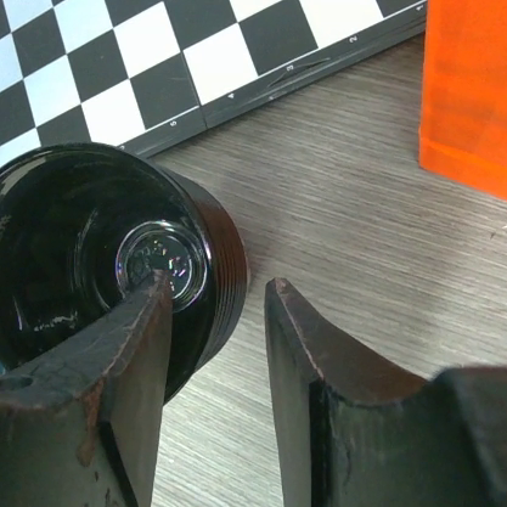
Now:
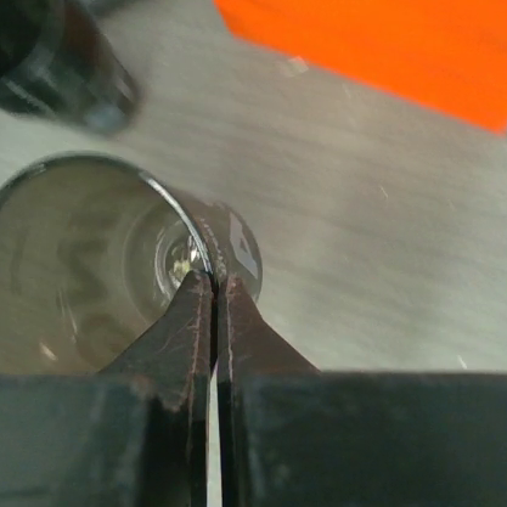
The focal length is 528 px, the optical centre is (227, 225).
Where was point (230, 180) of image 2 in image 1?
hidden
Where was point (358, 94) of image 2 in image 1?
out of view
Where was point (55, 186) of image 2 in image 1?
moved
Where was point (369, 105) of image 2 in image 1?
out of view
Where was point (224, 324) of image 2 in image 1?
on the gripper
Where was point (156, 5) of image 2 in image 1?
[296, 113]
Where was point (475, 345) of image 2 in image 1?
out of view
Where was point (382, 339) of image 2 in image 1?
out of view
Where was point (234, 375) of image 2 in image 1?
on the gripper
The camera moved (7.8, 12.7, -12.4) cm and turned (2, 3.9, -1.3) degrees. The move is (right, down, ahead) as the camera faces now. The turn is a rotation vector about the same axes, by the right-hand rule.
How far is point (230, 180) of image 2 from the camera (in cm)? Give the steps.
Match in image 1: hidden, so can't triangulate
Depth ≈ 39.3 cm
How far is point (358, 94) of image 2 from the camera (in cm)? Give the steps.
Match in image 1: out of view, so can't triangulate
Depth ≈ 37.7 cm
